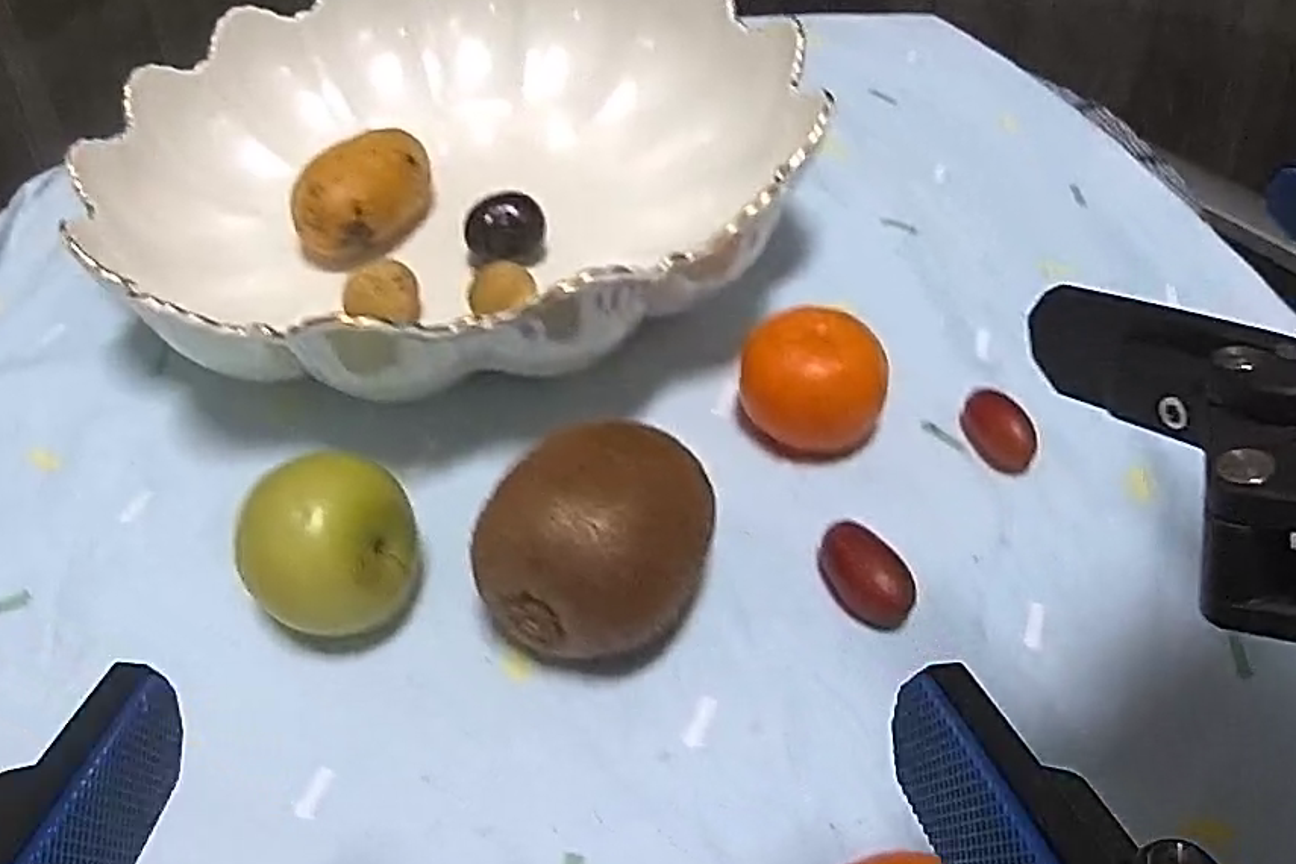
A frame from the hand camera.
Query: If the green apple and the kiwi were packed in a box in reverse order from how the photo shows them, which side would the kiwi be on, left or right?
Result: Left
Query: A helper must lay a rope straight from the camera to one object. Which requires the shortest rope, the green apple or the dark grape at pixel x=505, y=226?
Result: The green apple
Query: To push the yellow-brown fruit at pixel x=363, y=193 away from the kiwi, should I put my hand on the right or left side of the yellow-brown fruit at pixel x=363, y=193, as seen from the camera?
Result: Right
Query: Trimming the image from the bottom edge upward, which of the yellow-brown fruit at pixel x=363, y=193 or the green apple stays visible longer?
Result: The yellow-brown fruit
Query: Compared with the kiwi, does the dark grape at pixel x=505, y=226 have more room between it and the photo's top edge?
Result: No
Query: For someone behind the camera facing the same way, is the green apple on their right-hand side?
Result: No
